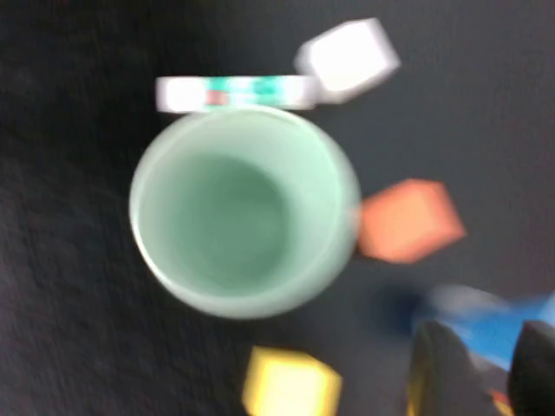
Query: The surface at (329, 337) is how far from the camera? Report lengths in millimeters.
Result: About 369 mm.
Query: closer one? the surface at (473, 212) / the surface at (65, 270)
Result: The surface at (65, 270).
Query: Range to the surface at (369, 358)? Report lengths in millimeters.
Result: About 372 mm.
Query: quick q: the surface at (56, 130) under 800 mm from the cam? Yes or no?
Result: Yes.
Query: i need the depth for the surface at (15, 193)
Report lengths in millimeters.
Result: About 335 mm.
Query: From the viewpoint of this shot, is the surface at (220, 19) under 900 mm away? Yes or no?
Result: Yes.
